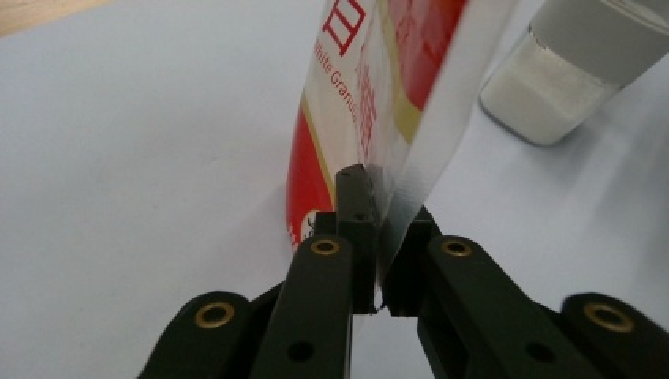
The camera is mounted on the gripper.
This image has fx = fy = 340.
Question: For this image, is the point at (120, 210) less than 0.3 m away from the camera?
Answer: yep

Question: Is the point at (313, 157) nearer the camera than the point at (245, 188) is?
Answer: yep

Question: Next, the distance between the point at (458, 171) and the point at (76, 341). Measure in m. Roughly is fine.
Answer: 0.23

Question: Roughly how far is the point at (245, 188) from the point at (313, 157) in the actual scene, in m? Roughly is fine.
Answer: 0.06

